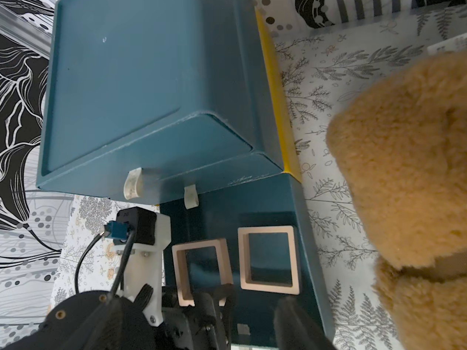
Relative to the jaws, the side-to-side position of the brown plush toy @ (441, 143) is 14.0 centimeters to the right.
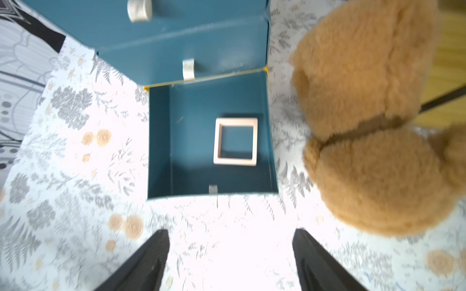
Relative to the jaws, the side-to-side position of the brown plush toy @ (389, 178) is 14.2 centimeters to the right.
